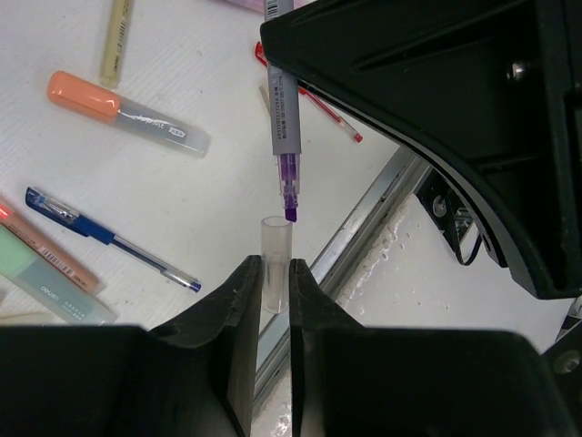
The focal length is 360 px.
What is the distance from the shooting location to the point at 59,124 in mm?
256

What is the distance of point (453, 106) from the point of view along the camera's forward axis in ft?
0.339

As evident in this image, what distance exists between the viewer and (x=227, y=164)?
1.062 ft

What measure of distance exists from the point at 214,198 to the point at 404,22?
0.239 metres

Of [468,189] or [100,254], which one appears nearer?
[468,189]

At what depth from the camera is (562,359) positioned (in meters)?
0.124

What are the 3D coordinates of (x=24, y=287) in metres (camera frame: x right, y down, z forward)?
(-0.182, 0.044, 0.243)

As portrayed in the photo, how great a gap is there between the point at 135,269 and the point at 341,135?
0.806ft

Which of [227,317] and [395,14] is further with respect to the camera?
[395,14]

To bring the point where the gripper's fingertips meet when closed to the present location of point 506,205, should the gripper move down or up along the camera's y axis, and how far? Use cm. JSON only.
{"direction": "up", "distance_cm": 2.2}

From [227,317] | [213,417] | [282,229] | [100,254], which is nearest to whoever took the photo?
[213,417]

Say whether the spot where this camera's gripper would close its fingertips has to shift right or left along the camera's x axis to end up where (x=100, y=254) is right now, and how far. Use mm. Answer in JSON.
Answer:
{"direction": "left", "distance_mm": 140}

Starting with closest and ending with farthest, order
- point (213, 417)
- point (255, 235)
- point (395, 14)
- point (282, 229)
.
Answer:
point (213, 417) < point (395, 14) < point (282, 229) < point (255, 235)

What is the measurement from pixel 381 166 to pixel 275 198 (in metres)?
0.146

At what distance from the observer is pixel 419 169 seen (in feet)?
1.462

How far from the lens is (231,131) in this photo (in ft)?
1.059

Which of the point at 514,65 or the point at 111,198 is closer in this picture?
the point at 514,65

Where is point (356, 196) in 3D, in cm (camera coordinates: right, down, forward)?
(7.8, -3.1, 40.3)

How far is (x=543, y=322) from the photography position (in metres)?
0.645

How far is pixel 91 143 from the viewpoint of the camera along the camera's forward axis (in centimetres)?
26.7

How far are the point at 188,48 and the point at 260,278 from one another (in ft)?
0.807

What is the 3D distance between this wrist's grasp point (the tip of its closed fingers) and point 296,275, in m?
0.032

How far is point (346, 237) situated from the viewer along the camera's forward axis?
0.402 meters

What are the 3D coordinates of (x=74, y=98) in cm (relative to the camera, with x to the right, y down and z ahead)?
(-15.0, -8.8, 24.7)

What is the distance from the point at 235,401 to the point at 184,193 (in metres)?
0.250

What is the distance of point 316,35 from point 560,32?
66 mm

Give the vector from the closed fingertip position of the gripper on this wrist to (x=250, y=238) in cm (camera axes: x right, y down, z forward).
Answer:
(-3.0, -0.3, 19.1)
